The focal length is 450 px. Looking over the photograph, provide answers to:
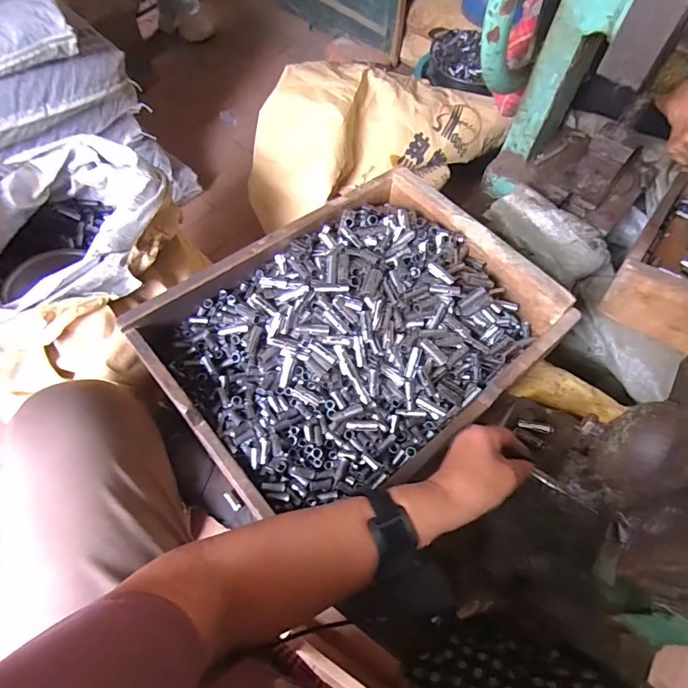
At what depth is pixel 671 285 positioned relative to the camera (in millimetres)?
559

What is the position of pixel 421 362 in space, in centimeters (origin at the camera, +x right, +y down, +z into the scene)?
(9.5, 2.3, 54.7)

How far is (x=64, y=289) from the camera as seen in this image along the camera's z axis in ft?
1.759

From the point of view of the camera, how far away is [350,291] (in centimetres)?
55.4

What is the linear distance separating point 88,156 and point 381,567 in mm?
763

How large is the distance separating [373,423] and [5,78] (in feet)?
2.835

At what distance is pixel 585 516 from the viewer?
454 millimetres

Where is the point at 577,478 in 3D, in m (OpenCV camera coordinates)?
(0.217, 0.125, 0.415)

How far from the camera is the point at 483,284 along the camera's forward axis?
0.567 m

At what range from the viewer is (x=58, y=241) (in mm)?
781

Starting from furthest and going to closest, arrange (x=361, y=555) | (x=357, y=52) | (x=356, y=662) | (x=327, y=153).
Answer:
(x=357, y=52), (x=327, y=153), (x=356, y=662), (x=361, y=555)

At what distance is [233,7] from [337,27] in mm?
478

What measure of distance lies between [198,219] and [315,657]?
104.7 centimetres

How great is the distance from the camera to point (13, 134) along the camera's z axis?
0.826m

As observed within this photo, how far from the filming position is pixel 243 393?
548 mm

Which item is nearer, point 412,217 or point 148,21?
point 412,217

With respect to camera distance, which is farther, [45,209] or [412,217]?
[45,209]

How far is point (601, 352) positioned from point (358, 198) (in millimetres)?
434

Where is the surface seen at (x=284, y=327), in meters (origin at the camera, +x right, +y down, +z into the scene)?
(-0.075, -0.021, 0.562)

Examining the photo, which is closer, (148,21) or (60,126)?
(60,126)

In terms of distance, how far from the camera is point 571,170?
0.717 m

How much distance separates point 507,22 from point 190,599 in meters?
0.669

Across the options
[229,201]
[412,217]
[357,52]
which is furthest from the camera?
[357,52]
